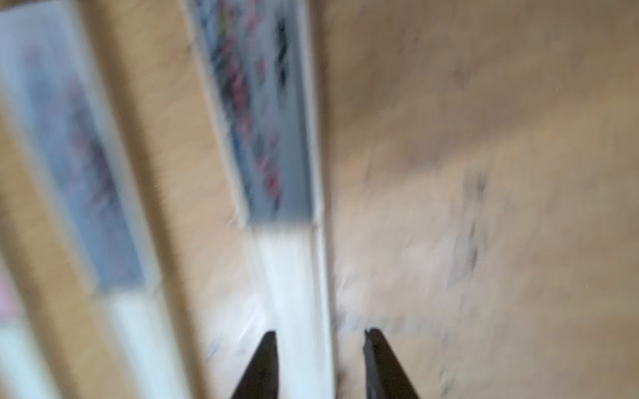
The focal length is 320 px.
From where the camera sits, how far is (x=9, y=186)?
13.6 cm

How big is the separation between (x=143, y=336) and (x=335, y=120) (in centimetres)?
12.4

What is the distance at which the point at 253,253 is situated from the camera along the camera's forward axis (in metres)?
0.134

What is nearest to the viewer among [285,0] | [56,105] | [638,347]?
[285,0]

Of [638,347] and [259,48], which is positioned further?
[638,347]

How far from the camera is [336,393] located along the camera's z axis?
6.25 inches

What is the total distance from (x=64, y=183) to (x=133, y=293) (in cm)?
5.1

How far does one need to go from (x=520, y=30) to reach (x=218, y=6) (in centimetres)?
9.3

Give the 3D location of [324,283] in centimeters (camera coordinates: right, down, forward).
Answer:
(0.2, 3.1, 13.4)

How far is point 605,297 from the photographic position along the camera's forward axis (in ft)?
0.422

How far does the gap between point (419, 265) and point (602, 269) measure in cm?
6.4

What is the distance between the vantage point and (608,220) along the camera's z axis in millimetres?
117

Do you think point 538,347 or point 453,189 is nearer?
point 453,189

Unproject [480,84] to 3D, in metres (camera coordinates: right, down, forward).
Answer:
(0.052, -0.035, 0.103)

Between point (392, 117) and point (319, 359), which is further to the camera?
point (319, 359)

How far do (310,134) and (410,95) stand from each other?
0.035m

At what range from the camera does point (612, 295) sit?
0.420 feet

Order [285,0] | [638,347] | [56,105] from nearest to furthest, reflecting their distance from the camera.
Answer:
[285,0] → [56,105] → [638,347]

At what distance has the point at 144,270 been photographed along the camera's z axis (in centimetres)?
13.6

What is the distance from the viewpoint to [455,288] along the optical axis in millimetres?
133

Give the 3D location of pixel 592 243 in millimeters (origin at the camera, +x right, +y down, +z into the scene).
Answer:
(97, 14, 121)

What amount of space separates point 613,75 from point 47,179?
200mm

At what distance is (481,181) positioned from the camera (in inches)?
4.56
